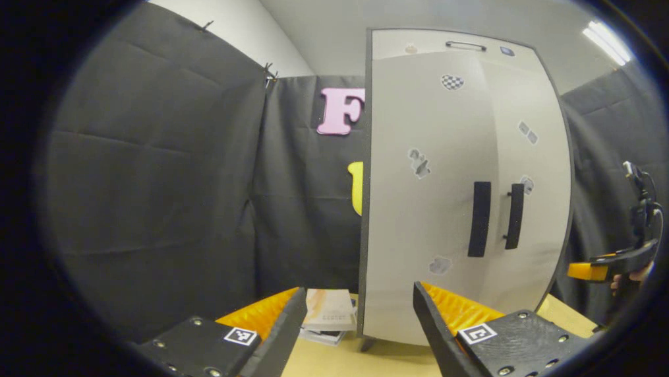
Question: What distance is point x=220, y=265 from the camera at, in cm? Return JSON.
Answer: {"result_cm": 84.2}

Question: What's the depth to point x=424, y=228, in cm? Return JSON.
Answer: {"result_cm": 41.2}

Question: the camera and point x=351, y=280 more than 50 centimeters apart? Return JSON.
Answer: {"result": true}

